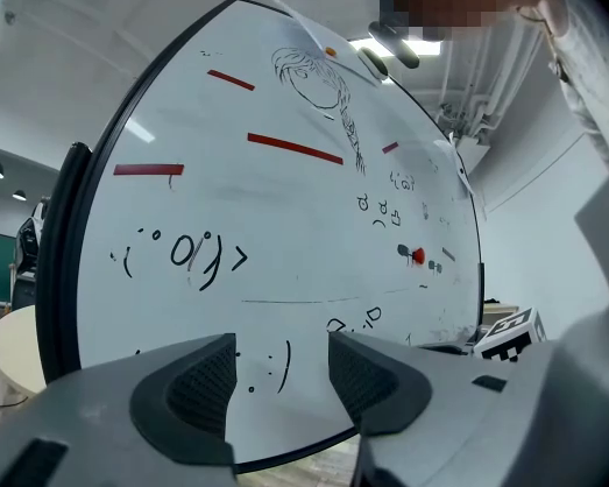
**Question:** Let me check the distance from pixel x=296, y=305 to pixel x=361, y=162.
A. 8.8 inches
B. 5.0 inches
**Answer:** A

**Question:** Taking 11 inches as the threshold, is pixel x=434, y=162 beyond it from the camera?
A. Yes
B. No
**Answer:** A

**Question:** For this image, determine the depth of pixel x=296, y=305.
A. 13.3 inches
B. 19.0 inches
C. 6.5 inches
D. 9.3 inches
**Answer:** C

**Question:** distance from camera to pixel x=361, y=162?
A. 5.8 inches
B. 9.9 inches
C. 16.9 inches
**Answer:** B

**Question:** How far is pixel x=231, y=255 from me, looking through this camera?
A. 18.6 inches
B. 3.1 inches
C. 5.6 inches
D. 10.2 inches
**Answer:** C

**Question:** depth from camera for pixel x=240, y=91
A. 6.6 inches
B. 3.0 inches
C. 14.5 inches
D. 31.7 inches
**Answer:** A

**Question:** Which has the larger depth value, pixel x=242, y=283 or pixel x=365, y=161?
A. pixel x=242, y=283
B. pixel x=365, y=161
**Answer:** B

